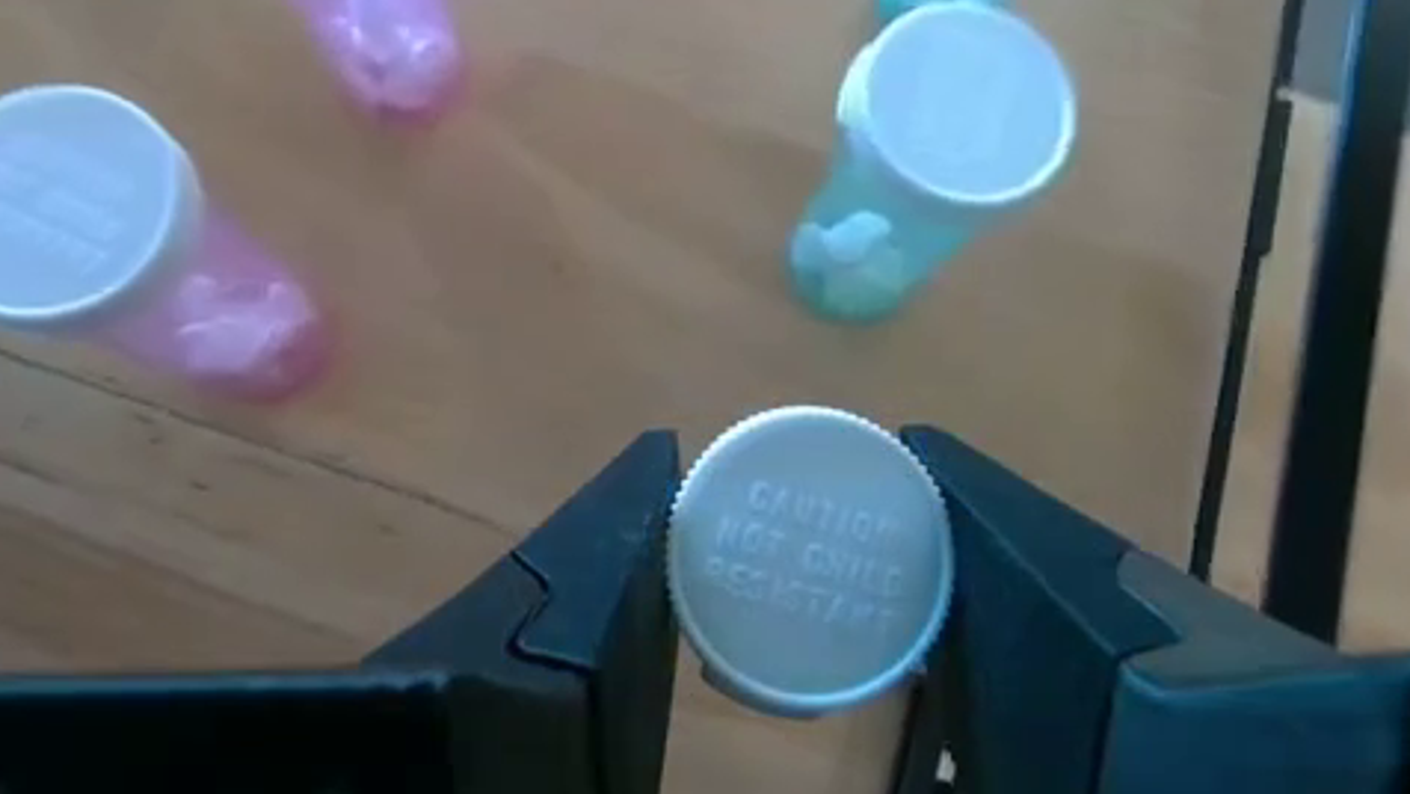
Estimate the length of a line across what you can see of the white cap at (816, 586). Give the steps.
True size ≈ 2.7 cm
Opposite edges: (772, 410), (846, 706)
Size in the image = sqrt((846 - 772)^2 + (706 - 410)^2) = 305 px
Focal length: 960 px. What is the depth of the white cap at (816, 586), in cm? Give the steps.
Distance = focal length * true size / size in the image = 960 * 2.7 / 305 = 8.5 cm
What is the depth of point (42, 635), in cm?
27.9
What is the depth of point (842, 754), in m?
0.290
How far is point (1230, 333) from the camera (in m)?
0.177
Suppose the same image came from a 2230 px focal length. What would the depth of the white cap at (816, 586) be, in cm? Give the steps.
Distance = focal length * true size / size in the image = 2230 * 2.7 / 305 = 19.7 cm
